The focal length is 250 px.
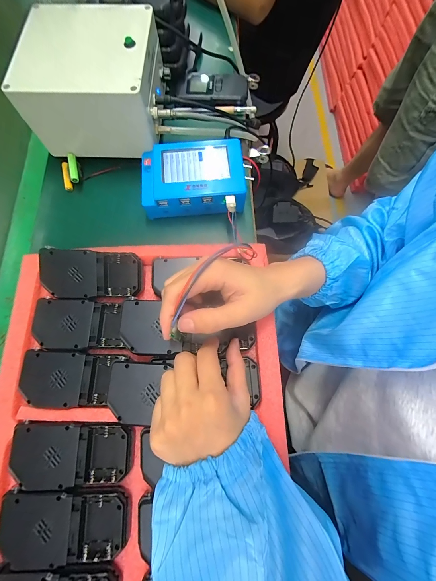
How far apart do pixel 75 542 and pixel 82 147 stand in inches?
18.06

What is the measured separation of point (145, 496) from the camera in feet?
0.755

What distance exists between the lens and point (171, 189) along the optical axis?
1.055ft

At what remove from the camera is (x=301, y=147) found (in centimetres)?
139.4

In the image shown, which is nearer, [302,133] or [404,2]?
[404,2]

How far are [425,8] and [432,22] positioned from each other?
0.450 m

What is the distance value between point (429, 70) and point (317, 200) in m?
0.360

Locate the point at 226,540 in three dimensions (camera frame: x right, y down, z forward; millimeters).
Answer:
(6, 168, 161)

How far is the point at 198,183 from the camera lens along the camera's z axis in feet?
1.059

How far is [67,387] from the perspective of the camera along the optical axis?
0.837 ft

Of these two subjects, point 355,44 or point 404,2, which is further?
point 355,44

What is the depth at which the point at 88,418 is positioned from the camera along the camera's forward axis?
250 mm

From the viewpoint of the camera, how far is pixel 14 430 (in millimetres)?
244

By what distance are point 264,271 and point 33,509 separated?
1.029 feet

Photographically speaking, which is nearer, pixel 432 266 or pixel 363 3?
pixel 432 266

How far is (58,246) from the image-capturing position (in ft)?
1.087

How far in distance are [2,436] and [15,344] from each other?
0.093m

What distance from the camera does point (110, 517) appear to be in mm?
226

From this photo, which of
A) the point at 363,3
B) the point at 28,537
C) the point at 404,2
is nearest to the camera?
the point at 28,537

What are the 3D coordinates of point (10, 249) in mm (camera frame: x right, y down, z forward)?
(-291, -57, 342)

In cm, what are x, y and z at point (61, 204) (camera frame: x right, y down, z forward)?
(-22.5, -12.4, 35.4)

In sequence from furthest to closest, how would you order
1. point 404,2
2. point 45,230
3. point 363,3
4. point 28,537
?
point 363,3 → point 404,2 → point 45,230 → point 28,537

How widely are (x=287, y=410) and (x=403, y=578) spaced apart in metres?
0.226
